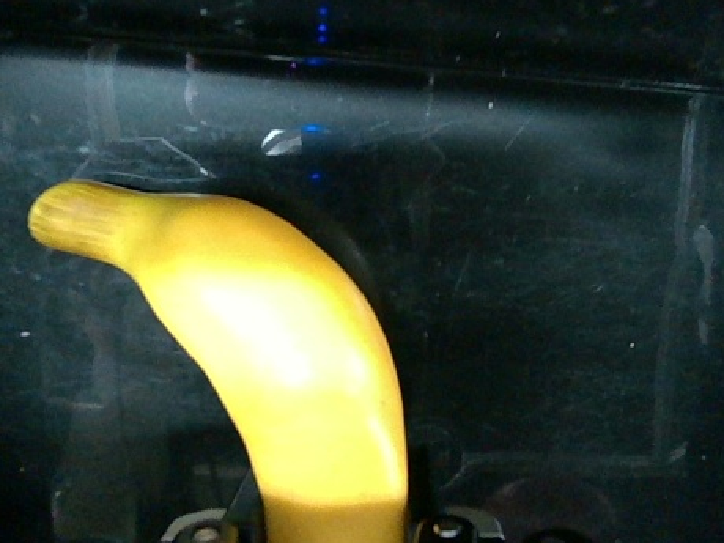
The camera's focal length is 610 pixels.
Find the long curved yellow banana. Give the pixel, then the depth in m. x=277, y=389, 0.123 metres
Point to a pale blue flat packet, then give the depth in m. No pale blue flat packet in view, so I can't say.
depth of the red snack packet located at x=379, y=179 I can't see the red snack packet here.
